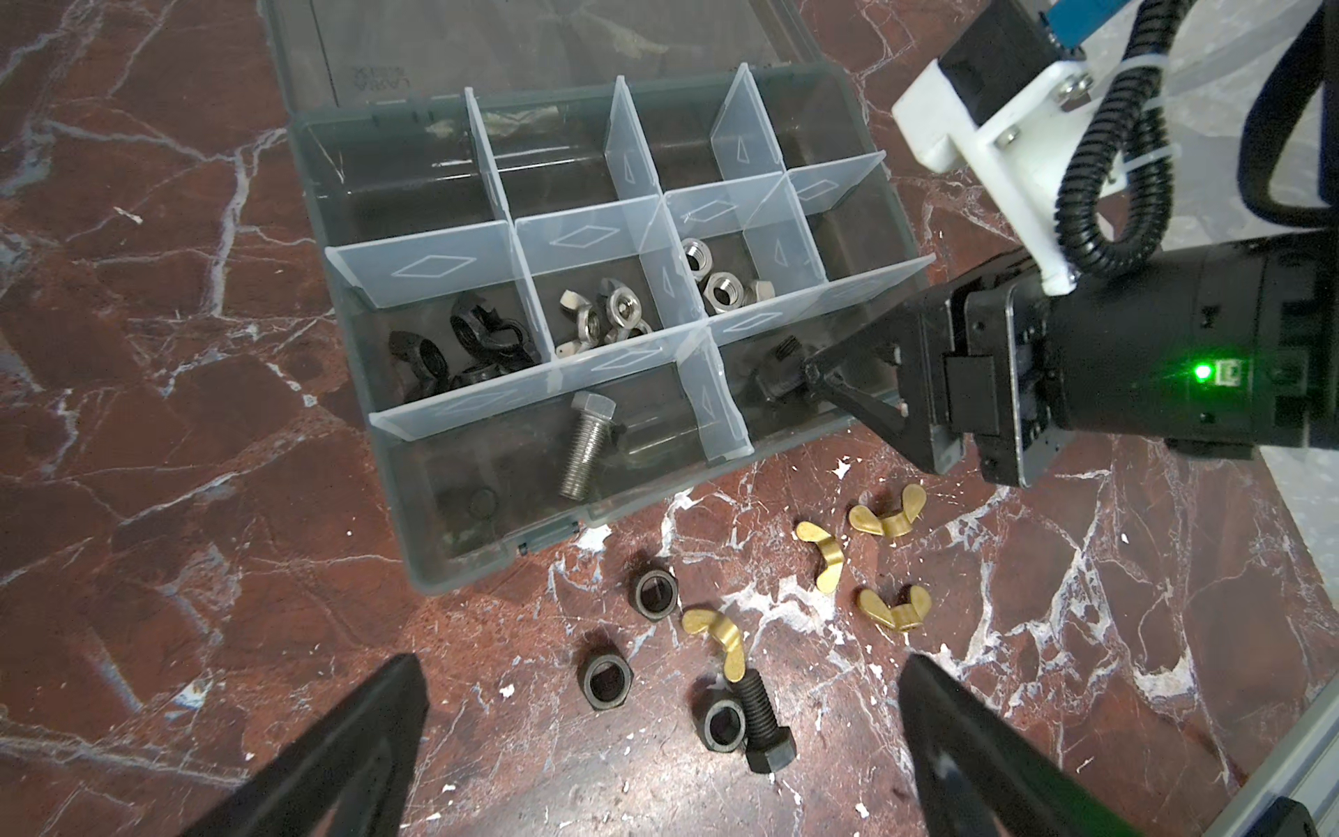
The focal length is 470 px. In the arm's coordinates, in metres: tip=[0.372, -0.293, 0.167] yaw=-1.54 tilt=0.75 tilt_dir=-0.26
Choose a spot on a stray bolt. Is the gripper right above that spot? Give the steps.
Stray bolt: pixel (761, 717)
Spot straight below the gripper: (582, 601)
Offset right in the image ≈ 0.089 m
Offset up in the image ≈ -0.053 m
Image right, in the arm's axes = (cos(yaw), sin(yaw)) = (cos(-1.54), sin(-1.54)) = (0.031, -1.000)
Image up, in the arm's axes = (-sin(yaw), cos(yaw)) = (1.000, 0.031)
Move = offset right * image right + offset up * image up = 0.089 * (0.031, -1.000) + (-0.053) * (1.000, 0.031) = (-0.050, -0.091) m
New position = tip + move = (0.372, -0.293) + (-0.050, -0.091) = (0.322, -0.384) m
Length of the move = sqrt((-0.050)^2 + (-0.091)^2) = 0.104 m
Lined up (within 0.02 m)? 0.104 >= 0.02, so no
